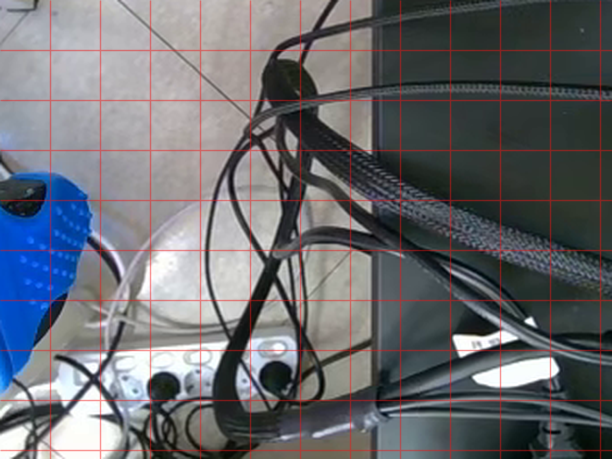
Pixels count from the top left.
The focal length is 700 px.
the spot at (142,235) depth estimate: 83.5cm
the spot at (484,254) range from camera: 30.7cm
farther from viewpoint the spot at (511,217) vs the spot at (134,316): the spot at (134,316)
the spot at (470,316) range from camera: 31.7cm
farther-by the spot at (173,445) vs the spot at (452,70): 55.9cm
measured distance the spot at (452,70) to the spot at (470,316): 11.0cm
